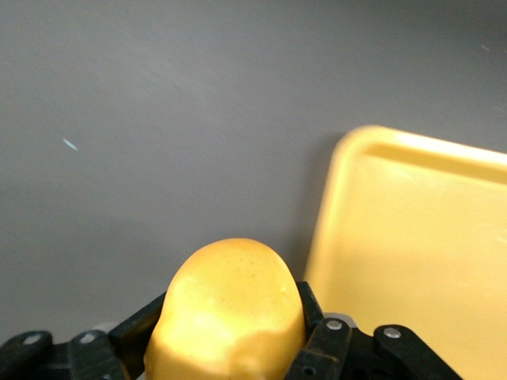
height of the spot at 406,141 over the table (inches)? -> 0.9 inches
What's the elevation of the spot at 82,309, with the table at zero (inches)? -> 0.0 inches
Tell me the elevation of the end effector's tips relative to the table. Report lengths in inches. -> 5.6 inches
